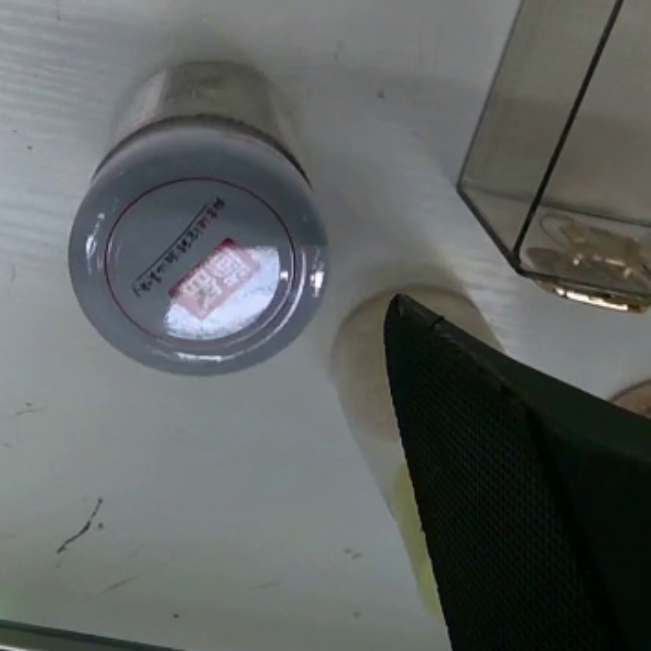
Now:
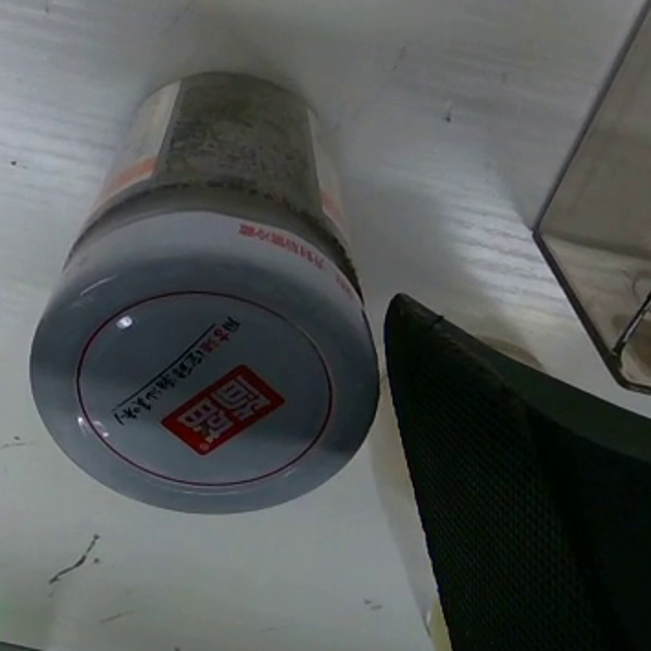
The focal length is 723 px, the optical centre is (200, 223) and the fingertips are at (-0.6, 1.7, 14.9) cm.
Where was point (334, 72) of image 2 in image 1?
[288, 58]
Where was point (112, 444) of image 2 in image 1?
[131, 315]
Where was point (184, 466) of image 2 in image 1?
[186, 329]
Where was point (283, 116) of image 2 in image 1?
[251, 87]
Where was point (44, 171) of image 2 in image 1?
[54, 151]
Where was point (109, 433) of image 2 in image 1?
[129, 305]
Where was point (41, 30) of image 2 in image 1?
[53, 34]
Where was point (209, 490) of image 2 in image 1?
[205, 352]
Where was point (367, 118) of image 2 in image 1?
[318, 96]
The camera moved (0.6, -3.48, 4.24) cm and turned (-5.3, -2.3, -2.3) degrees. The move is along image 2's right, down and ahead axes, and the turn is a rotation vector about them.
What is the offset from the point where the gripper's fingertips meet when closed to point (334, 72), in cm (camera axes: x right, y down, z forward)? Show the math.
In image 1: (288, 58)
Lens distortion: small
Corrected for the turn = (288, 58) rotated by (5.3, 2.3, 2.3) degrees = (328, -11)
Shift in y = -11 - 72 = -83 px
Pixels from centre = -11 - 223 = -234 px
Depth = (focal length * move down - pixels from centre * move ahead) / shift = (723 * (-3.48) - (-234) * 4.24) / (-83) = (-2516.04 - (-992.16)) / (-83) = -1523.88 / (-83) = 18.4 cm
Right of the camera = (x - centre x) * depth / focal length = (334 - 200) * 18.4 / 723 = 3.4 cm
Down from the camera = (y - centre y) * depth / focal length = (72 - 223) * 18.4 / 723 = -3.8 cm
Offset = (right, down, depth) - fingertips = (3.4, -3.8, 18.4) - (-0.6, 1.7, 14.9) = (4.0, -5.5, 3.5) cm
Between the fingers? no
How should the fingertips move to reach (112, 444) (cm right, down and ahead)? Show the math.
In image 1: (131, 315)
Lens distortion: small
Corrected for the turn = (131, 315) rotated by (5.3, 2.3, 2.3) degrees = (158, 245)
Shift in y = 245 - 444 = -199 px
Pixels from centre = 245 - 223 = 22 px
Depth = (focal length * move down - pixels from centre * move ahead) / shift = (723 * (-3.48) - 22 * 4.24) / (-199) = (-2516.04 - 93.28) / (-199) = -2609.32 / (-199) = 13.1 cm
Right of the camera = (x - centre x) * depth / focal length = (112 - 200) * 13.1 / 723 = -1.6 cm
Down from the camera = (y - centre y) * depth / focal length = (444 - 223) * 13.1 / 723 = 4.0 cm
Offset = (right, down, depth) - fingertips = (-1.6, 4.0, 13.1) - (-0.6, 1.7, 14.9) = (-1.0, 2.3, -1.8) cm
Between the fingers? maybe
